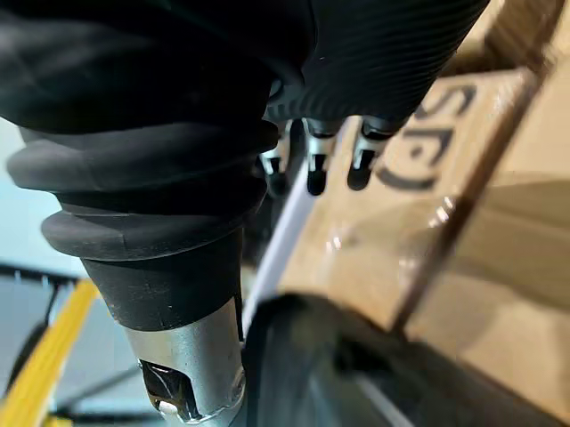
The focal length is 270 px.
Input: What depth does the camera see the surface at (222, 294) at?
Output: 3.2 inches.
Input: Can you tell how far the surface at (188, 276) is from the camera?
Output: 2.8 inches.
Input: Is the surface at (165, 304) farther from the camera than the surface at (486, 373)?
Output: No.
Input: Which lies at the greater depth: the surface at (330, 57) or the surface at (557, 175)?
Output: The surface at (557, 175).
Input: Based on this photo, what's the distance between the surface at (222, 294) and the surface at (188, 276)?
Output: 0.6 inches.
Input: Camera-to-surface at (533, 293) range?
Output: 4.8 inches.
